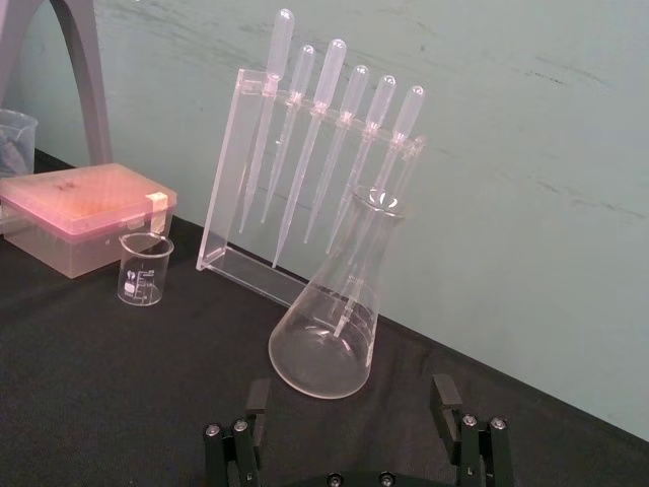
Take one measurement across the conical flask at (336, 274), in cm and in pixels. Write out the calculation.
Real size ≈ 15.5 cm
Endpoints: (311, 395), (355, 190)
Size in the image = √((355 − 311)² + (395 − 190)²) = 210 px
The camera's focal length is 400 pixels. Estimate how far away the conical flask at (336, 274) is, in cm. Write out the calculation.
Distance from the camera = focal length × real size ÷ size in the image = 400 × 15.5 ÷ 210 = 29.5 cm
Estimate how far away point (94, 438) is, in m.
0.222
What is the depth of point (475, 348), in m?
0.679
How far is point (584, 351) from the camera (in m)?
0.620
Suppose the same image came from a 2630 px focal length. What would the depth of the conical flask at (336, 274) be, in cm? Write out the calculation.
Distance from the camera = focal length × real size ÷ size in the image = 2630 × 15.5 ÷ 210 = 194.1 cm
